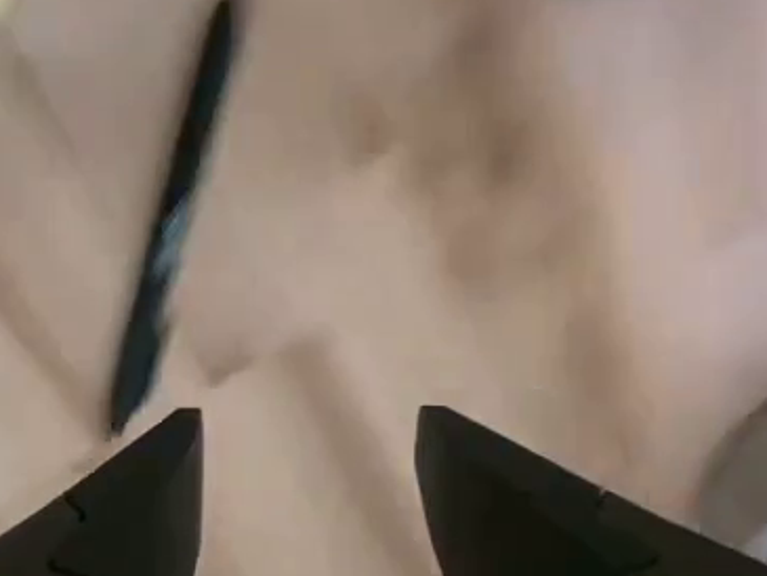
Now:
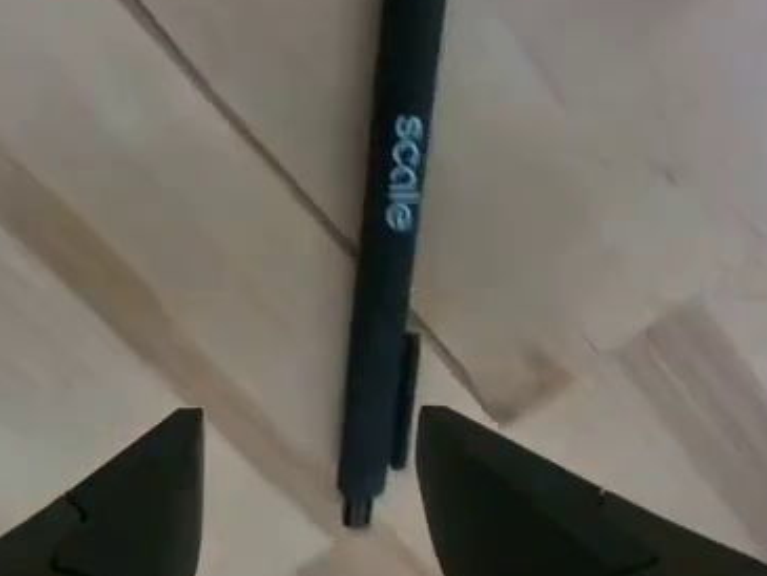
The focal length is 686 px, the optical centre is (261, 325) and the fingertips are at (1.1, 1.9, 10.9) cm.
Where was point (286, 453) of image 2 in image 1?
[56, 367]
